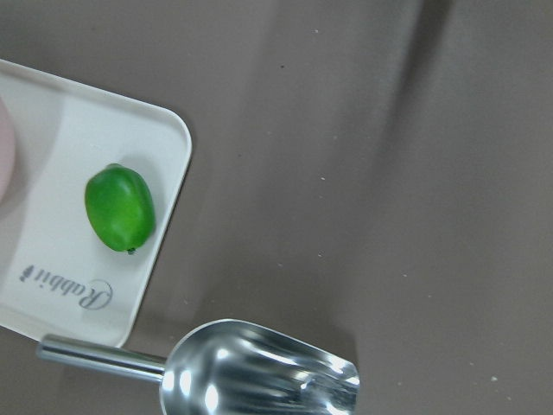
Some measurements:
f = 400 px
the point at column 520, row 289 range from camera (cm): 31.0
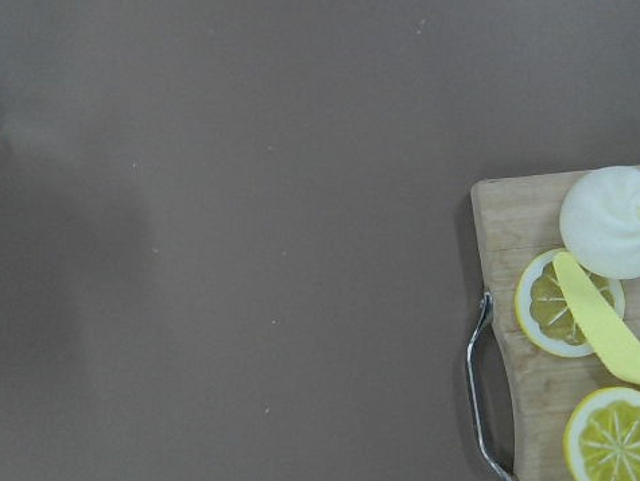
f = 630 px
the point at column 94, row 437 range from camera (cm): 33.8
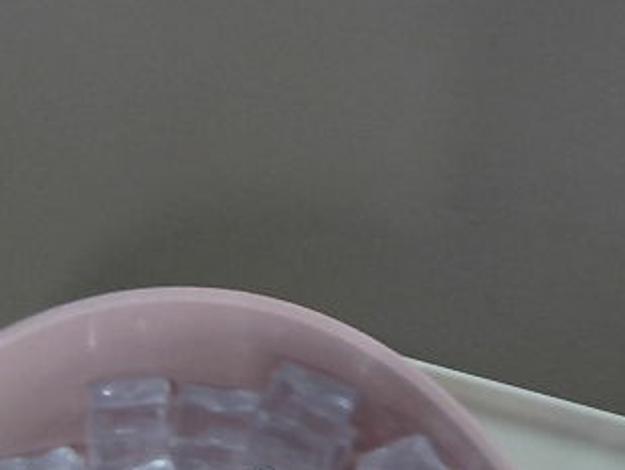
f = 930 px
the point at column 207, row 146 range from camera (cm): 35.7
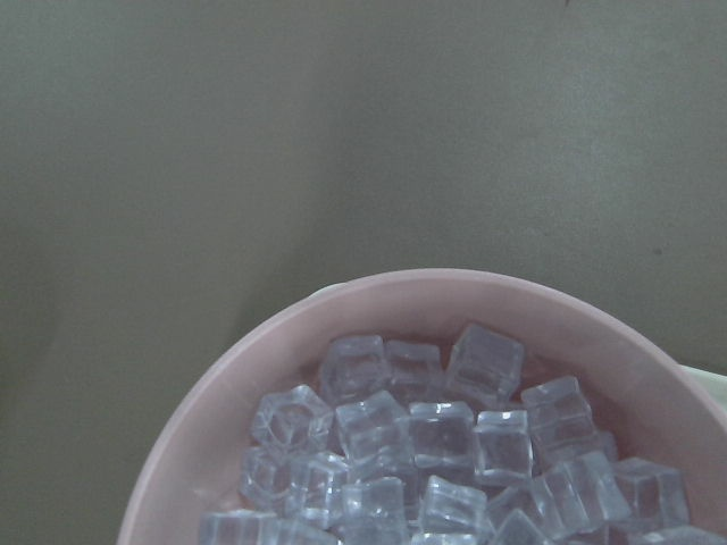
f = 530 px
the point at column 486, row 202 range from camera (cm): 28.4
